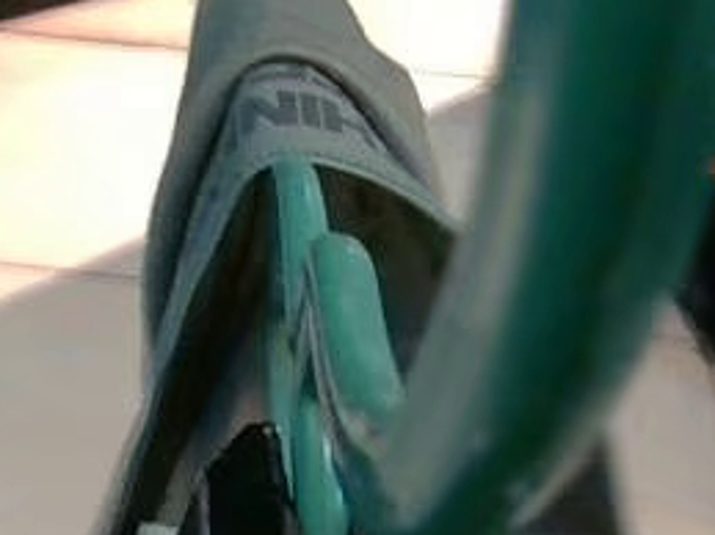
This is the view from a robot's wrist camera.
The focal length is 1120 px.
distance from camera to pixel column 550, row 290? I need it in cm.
6.3

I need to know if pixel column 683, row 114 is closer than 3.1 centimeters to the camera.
Nope

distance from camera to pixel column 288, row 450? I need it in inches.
3.7

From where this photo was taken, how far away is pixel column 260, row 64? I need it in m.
0.163

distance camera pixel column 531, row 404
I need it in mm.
66

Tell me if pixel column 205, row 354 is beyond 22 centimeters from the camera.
Nope

